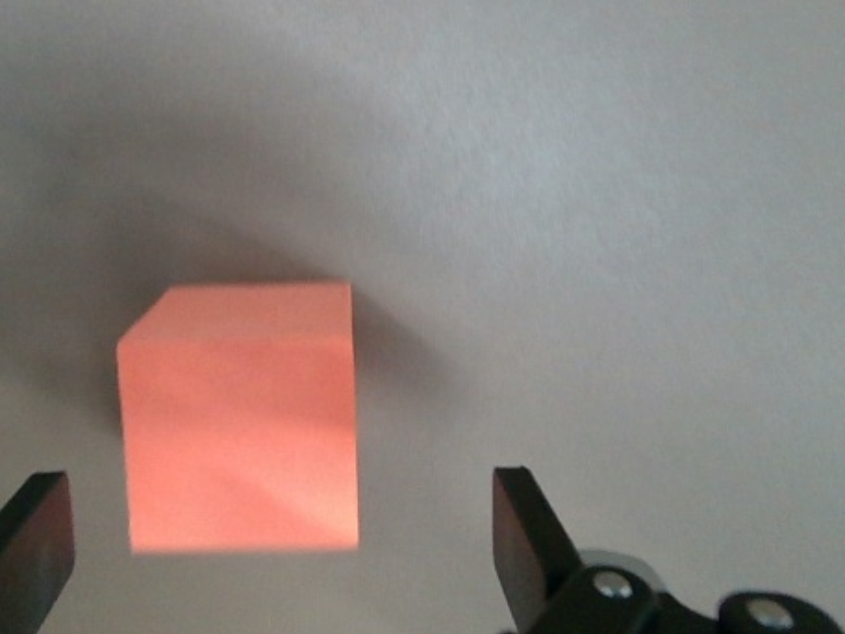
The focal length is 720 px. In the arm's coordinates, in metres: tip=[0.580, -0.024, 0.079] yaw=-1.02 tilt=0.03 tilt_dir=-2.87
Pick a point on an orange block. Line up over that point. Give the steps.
Orange block: pixel (238, 373)
Spot straight below the gripper: (288, 436)
Gap right in the image: about -0.013 m
Gap up in the image: about 0.017 m
Image right, in the arm's axes = (cos(yaw), sin(yaw)) = (cos(-1.02), sin(-1.02)) = (0.523, -0.852)
Image up, in the arm's axes = (-sin(yaw), cos(yaw)) = (0.852, 0.523)
Move = gap right * image right + gap up * image up = -0.013 * (0.523, -0.852) + 0.017 * (0.852, 0.523) = (0.008, 0.020) m
New position = tip + move = (0.580, -0.024) + (0.008, 0.020) = (0.588, -0.004) m
Distance to move = sqrt(0.008^2 + 0.020^2) = 0.022 m
Lined up to begin with (within 0.02 m)? 0.022 >= 0.02, so no
